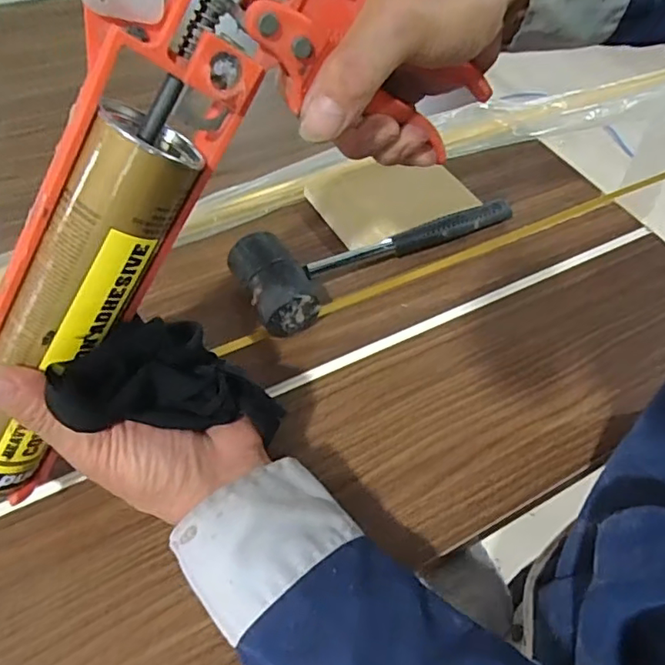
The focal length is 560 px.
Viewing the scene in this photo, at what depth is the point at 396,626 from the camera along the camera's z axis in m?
0.252

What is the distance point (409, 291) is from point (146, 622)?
11.93 inches

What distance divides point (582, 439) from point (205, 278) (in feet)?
1.030

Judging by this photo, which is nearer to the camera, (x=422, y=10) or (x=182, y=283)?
(x=422, y=10)

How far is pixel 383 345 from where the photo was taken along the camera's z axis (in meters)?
0.434

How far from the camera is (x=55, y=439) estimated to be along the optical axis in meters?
0.265

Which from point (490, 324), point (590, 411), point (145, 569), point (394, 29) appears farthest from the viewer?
point (490, 324)

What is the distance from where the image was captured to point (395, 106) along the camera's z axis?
27.9 cm

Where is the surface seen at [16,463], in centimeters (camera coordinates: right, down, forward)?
(-16.6, 6.9, 29.6)

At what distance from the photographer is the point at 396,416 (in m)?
0.401

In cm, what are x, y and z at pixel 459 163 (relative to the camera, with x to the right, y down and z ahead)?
(13.0, -17.4, 57.9)

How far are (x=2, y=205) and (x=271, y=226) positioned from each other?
0.788 ft

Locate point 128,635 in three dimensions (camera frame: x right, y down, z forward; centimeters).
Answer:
(-11.2, 16.7, 31.0)

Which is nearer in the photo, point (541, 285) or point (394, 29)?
point (394, 29)

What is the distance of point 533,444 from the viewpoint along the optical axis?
0.392 meters

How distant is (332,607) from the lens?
0.829ft

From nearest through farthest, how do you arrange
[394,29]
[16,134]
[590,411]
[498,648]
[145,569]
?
[394,29] → [498,648] → [145,569] → [590,411] → [16,134]

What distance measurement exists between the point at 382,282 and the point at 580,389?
0.577ft

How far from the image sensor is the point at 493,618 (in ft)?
1.181

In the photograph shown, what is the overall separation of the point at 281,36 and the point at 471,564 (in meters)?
0.337

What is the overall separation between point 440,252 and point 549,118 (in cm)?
26.4

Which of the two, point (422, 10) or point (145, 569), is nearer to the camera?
point (422, 10)

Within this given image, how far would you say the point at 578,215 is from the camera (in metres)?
0.541
